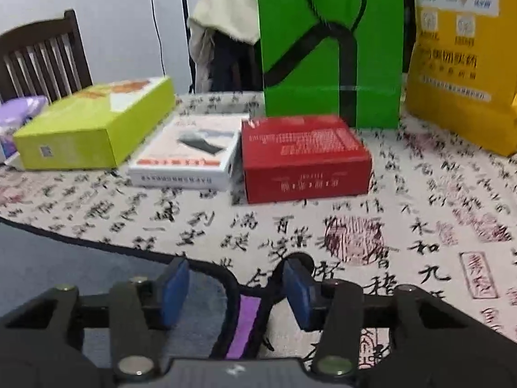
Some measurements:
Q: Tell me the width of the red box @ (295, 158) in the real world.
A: Around 10.6 cm.
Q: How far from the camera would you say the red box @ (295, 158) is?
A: Around 26.9 cm.
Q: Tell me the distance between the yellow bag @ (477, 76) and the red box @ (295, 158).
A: Around 24.9 cm.
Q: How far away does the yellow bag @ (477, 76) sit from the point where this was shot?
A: Around 29.9 cm.
